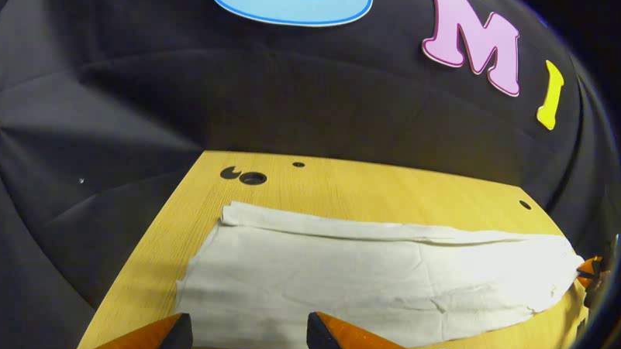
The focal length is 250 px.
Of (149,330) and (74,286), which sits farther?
(74,286)

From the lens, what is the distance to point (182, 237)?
28.2 centimetres

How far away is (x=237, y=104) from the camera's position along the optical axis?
1.558 ft

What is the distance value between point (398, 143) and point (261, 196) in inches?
14.52

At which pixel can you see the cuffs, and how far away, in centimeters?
(199, 288), 20.6 centimeters

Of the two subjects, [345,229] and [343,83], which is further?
[343,83]

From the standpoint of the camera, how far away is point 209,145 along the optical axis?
21.25 inches

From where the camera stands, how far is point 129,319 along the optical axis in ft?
0.498

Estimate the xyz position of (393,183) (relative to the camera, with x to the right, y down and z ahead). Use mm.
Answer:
(193, 17, 552)

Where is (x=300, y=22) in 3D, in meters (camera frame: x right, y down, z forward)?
(0.004, -0.298, 0.351)

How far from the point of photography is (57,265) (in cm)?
27.0

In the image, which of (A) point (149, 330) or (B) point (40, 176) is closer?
(A) point (149, 330)

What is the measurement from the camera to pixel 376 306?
21.3cm

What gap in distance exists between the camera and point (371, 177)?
561 millimetres

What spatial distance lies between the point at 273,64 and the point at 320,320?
1.470 feet

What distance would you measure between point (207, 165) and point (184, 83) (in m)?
0.209

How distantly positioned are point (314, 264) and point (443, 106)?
0.490 meters

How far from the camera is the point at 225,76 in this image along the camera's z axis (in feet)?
1.387
